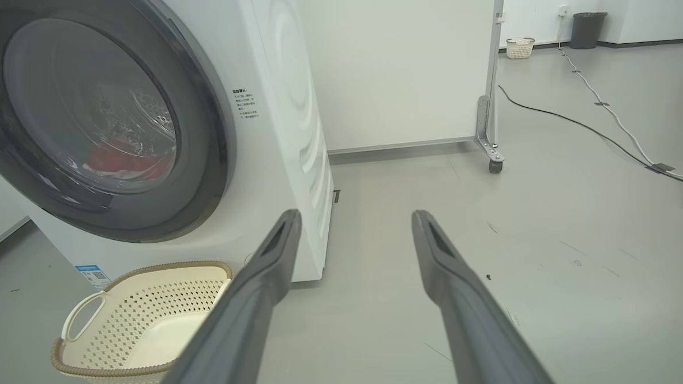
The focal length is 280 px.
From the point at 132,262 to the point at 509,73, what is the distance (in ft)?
7.01

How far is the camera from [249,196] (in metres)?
0.50

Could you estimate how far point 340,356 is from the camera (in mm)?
503

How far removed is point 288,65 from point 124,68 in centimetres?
25.5

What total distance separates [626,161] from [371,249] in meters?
0.87

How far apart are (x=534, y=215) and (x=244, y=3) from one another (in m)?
0.78

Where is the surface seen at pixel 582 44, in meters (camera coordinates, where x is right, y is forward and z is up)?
(1.797, 2.035, 1.098)

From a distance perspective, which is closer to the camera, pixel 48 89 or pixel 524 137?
pixel 48 89

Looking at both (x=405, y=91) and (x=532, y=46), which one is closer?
(x=405, y=91)

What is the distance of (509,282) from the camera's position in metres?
0.58

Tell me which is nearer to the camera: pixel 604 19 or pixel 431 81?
pixel 431 81

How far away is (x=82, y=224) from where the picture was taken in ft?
1.65

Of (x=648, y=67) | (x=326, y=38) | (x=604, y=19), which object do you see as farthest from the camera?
(x=604, y=19)

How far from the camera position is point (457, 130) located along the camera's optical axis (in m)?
0.99

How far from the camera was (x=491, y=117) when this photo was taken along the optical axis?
962mm

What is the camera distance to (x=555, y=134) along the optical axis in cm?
107.1

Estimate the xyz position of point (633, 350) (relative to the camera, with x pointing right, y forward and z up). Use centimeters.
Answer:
(47.2, 43.4, -25.8)

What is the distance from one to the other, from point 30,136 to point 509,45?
2.58 metres

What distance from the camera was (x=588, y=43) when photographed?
6.633ft

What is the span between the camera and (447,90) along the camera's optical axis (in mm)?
909

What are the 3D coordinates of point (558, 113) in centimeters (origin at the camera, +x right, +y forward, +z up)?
(95.1, 122.4, 34.6)

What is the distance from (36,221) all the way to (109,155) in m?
0.23

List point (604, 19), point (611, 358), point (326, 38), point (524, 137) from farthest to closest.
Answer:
1. point (604, 19)
2. point (524, 137)
3. point (326, 38)
4. point (611, 358)
